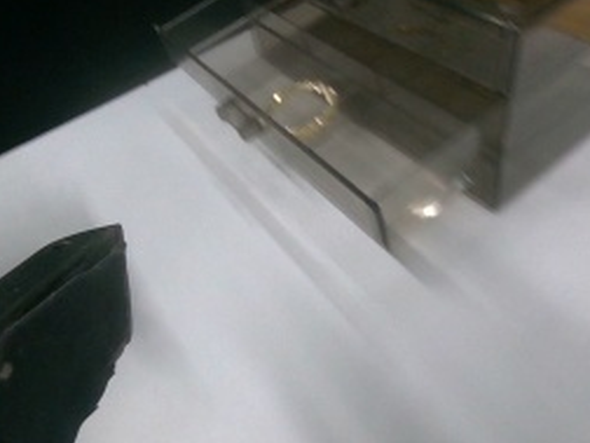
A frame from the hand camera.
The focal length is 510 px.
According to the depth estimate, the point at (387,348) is 227 millimeters from the camera.
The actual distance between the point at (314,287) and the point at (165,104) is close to 212 millimeters.
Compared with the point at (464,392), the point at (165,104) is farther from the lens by 184 millimeters.
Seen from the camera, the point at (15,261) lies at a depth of 312 millimeters.
